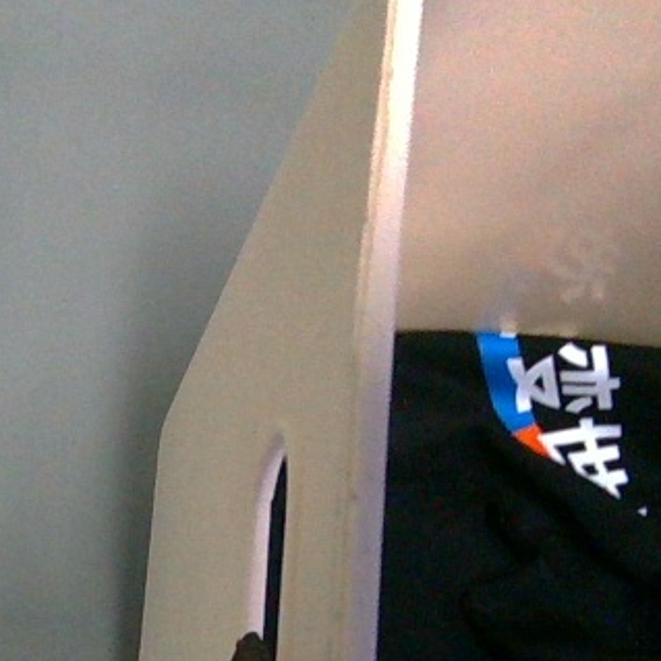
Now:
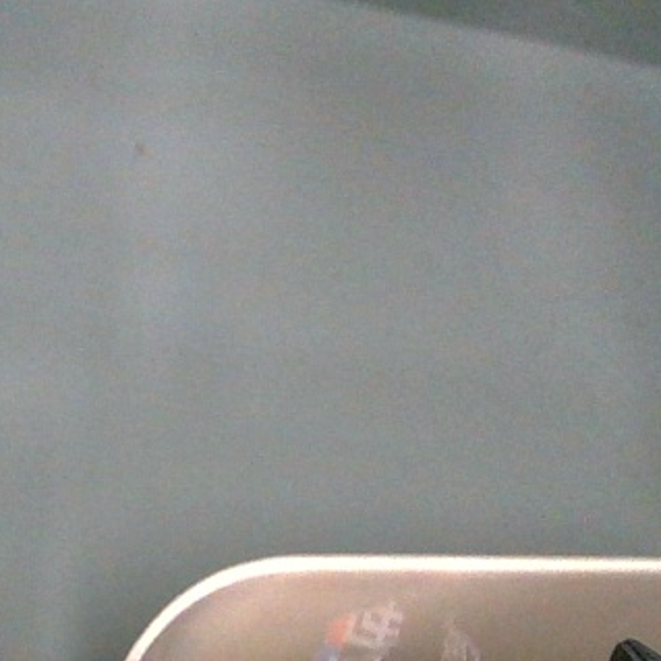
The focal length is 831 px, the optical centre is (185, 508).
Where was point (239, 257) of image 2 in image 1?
out of view
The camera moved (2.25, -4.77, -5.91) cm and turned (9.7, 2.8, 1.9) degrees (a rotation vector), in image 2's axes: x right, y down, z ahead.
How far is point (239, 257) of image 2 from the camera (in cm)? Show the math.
Match in image 1: out of view, so can't triangulate
Depth by eye ≈ 57.0 cm
